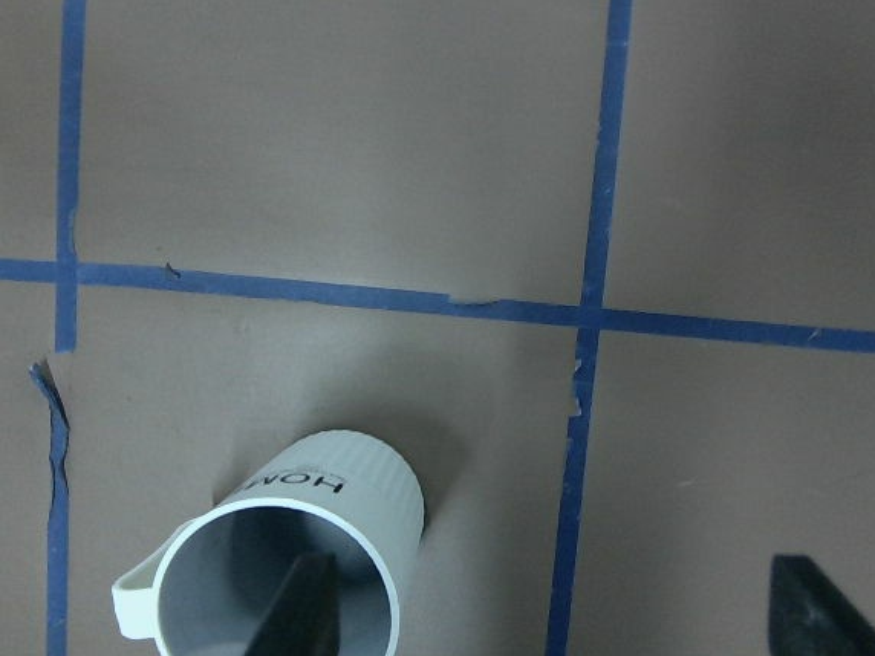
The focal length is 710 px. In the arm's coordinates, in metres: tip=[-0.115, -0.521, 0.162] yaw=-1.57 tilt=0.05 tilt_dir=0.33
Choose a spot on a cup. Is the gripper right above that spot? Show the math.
Cup: pixel (341, 496)
Going straight down, the gripper lands at: (529, 419)
Gap right in the picture ≈ -0.069 m
Gap up in the picture ≈ -0.010 m
Picture right, in the arm's axes = (cos(yaw), sin(yaw)) = (cos(-1.57), sin(-1.57)) = (0.001, -1.000)
Picture up, in the arm's axes = (-sin(yaw), cos(yaw)) = (1.000, 0.001)
Move = gap right · picture right + gap up · picture up = -0.069 · (0.001, -1.000) + (-0.010) · (1.000, 0.001) = (-0.010, 0.069) m
Target = tip + move = (-0.115, -0.521) + (-0.010, 0.069) = (-0.125, -0.452) m
Distance to move = √((-0.010)² + 0.069²) = 0.070 m
Lined up (within 0.02 m)? 0.070 ≥ 0.02, so no
